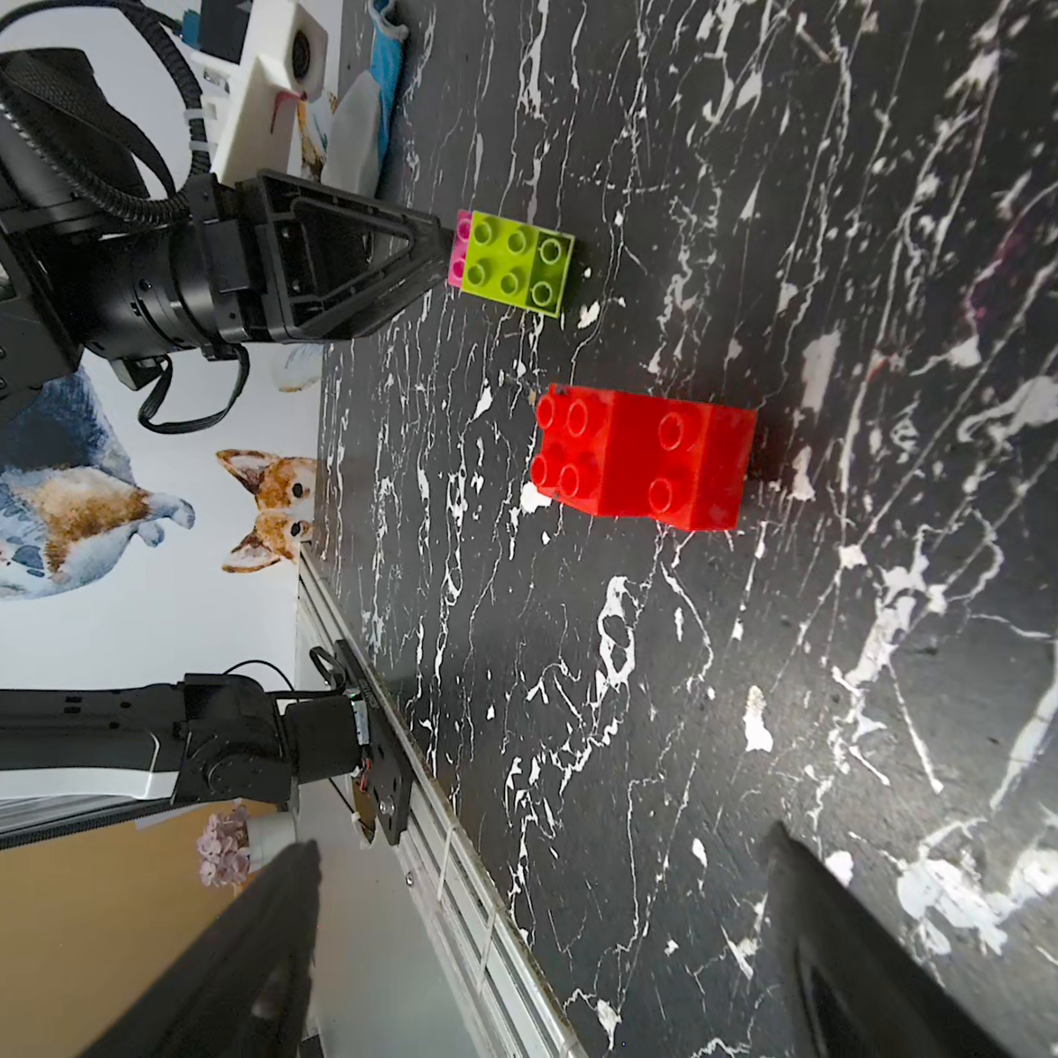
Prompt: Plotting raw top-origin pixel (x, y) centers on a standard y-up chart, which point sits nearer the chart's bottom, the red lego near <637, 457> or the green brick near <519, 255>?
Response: The green brick.

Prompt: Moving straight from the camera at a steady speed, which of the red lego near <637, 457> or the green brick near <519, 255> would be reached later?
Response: The green brick.

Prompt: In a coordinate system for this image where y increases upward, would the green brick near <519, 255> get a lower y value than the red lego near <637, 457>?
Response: No.

